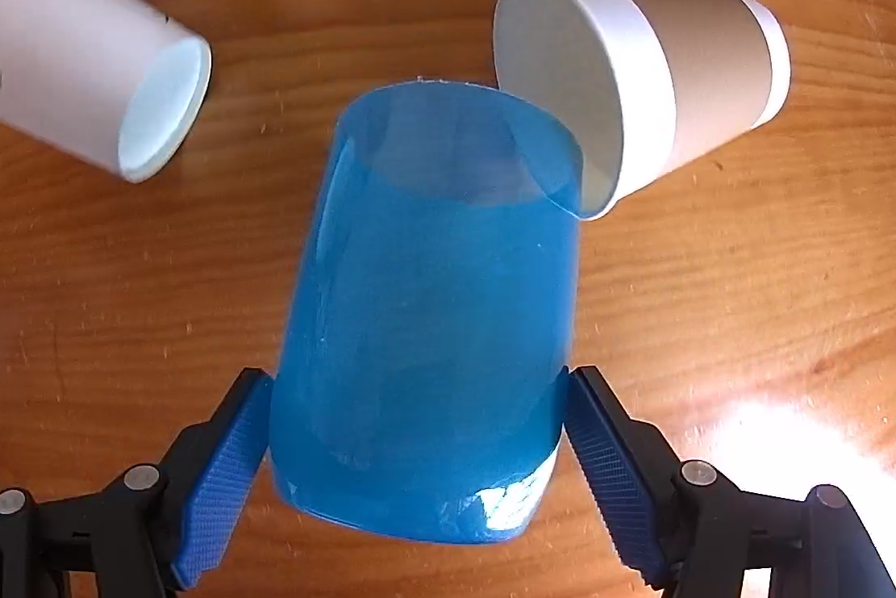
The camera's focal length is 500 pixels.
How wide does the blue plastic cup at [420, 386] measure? 6.4 centimeters
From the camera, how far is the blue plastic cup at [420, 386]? 9.8 centimeters
